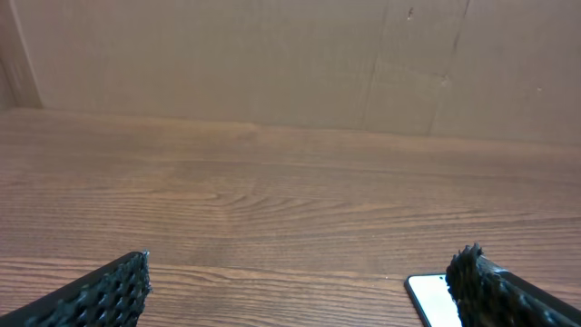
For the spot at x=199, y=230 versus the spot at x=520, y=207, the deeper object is the spot at x=520, y=207.
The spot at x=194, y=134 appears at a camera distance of 55.2 centimetres.
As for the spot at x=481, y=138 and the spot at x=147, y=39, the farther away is the spot at x=481, y=138.
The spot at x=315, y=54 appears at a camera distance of 56.0 centimetres.
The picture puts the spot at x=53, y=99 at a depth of 60.0 centimetres.
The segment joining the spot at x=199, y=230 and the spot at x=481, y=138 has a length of 61.4 centimetres.
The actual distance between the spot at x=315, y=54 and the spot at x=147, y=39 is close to 31.6 centimetres.
